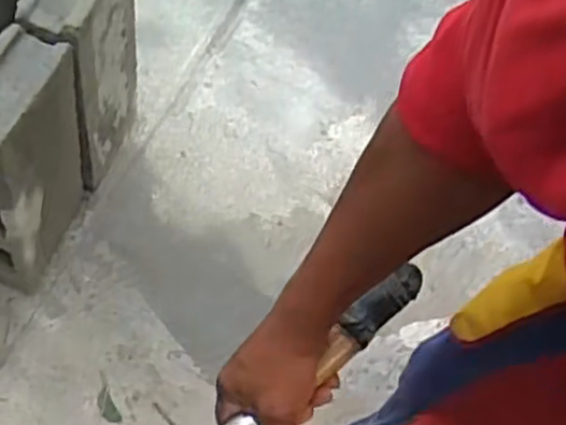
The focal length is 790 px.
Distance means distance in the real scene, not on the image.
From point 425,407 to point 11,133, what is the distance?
644mm

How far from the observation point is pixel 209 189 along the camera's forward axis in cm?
147.9

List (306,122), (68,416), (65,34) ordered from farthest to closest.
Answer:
(306,122) → (68,416) → (65,34)

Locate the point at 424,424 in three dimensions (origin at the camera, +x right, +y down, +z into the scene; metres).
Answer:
(0.119, 0.180, 0.671)

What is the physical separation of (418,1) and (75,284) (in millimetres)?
955

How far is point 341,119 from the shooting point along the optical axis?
1.586 metres

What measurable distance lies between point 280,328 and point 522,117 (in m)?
0.329

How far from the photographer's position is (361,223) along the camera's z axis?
522 mm

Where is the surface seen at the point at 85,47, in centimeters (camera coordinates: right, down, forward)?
(-29.0, -24.1, 115.1)

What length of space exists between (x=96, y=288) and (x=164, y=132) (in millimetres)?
345

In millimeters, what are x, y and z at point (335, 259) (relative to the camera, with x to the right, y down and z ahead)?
(34, 32, 535)

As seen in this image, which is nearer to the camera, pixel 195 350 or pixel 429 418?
pixel 429 418

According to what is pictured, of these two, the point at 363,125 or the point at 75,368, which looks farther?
the point at 363,125

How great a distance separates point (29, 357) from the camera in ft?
4.117

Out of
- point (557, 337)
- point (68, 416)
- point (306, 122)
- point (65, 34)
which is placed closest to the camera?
point (557, 337)

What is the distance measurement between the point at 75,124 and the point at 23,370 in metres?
0.415

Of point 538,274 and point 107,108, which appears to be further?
point 107,108

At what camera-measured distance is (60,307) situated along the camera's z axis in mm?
1312

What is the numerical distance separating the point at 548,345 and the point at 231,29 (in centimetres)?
120.9

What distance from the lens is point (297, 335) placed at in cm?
58.0

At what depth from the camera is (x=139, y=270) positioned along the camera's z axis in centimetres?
137.4

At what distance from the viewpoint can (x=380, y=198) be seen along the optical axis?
512 millimetres

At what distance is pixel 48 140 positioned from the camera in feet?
3.747
